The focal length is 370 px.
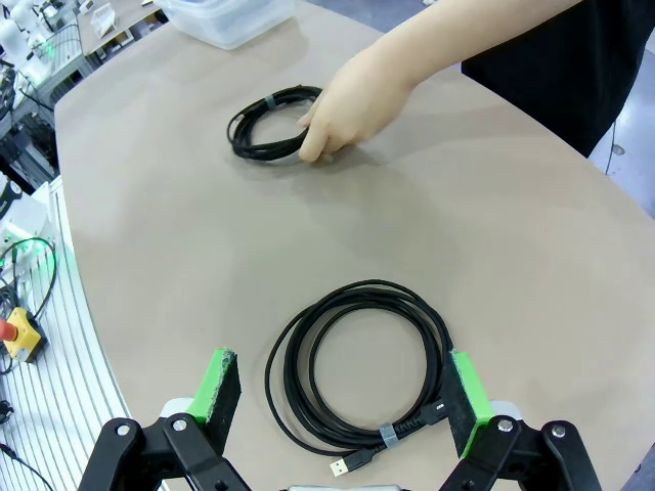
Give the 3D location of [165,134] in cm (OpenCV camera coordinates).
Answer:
(-25.5, -18.6, 51.9)

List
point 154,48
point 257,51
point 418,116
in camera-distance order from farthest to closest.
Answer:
1. point 154,48
2. point 257,51
3. point 418,116

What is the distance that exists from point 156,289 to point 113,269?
85 mm

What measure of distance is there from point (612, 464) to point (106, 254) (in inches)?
24.53

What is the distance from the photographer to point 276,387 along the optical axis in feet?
1.054

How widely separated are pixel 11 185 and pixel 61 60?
3.971ft

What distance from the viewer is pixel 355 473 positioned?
275mm

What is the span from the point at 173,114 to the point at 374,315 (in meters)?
0.459

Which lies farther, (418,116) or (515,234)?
(418,116)

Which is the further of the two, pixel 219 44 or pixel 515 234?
pixel 219 44

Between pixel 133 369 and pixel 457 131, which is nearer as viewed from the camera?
pixel 133 369

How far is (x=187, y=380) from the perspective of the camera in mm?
337

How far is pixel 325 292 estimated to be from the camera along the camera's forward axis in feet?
1.169

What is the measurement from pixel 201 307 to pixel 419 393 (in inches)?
9.20

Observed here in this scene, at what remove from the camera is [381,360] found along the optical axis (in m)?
0.317

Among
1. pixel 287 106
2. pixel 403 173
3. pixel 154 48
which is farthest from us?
pixel 154 48

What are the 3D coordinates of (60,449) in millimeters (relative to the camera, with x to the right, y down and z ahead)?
(-467, 342, 455)

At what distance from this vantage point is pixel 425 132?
1.408 ft

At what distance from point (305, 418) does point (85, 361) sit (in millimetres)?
466

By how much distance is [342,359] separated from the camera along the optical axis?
32.4cm

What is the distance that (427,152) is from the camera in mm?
414

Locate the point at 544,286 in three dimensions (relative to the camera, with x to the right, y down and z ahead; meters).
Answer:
(0.211, 0.033, 0.318)

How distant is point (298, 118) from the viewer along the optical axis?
47.7 centimetres
